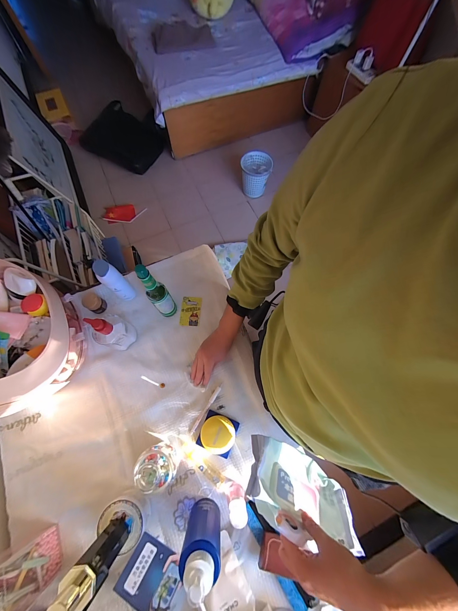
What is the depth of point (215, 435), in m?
0.545
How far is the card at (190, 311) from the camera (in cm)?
66.8
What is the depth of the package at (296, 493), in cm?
40.2
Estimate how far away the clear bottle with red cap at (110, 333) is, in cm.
57.0
